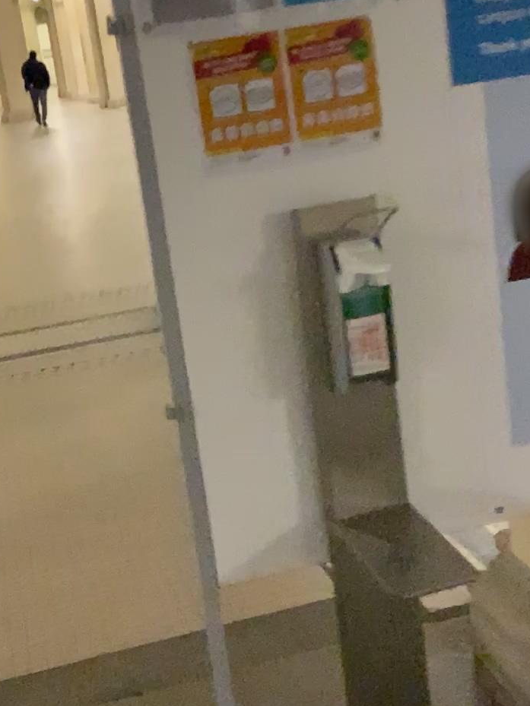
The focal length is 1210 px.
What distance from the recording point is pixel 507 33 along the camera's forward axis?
188 cm

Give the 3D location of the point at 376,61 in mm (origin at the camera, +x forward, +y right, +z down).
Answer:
(1844, 172, -450)

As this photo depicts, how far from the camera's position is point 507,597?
9.52 feet

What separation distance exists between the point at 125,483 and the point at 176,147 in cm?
298

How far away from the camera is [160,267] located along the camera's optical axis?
185cm

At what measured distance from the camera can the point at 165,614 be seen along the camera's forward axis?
353 centimetres

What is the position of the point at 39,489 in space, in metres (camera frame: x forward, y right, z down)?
(4.65, -0.87, 0.52)

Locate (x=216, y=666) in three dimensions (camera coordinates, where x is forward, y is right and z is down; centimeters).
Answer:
(207, -8, 53)

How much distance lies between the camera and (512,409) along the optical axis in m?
2.04

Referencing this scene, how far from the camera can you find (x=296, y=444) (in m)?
1.98

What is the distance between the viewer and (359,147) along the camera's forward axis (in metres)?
1.87

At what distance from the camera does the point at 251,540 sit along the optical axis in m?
1.98

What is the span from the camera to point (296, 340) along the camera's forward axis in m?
1.92
